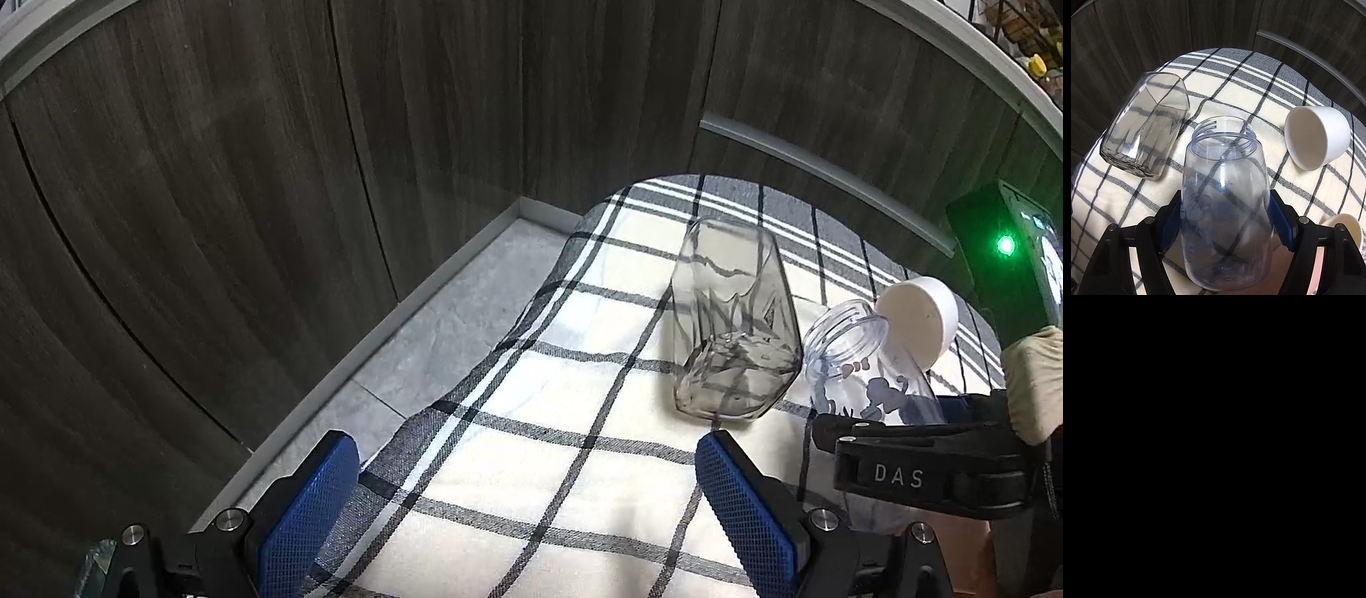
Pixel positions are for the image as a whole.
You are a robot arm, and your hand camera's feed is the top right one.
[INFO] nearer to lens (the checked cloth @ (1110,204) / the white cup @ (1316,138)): white cup
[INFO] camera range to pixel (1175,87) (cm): 11.8
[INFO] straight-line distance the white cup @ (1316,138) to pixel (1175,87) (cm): 13.8
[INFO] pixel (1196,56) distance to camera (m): 0.227
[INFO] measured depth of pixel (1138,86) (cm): 10.9
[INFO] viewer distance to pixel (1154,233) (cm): 6.3
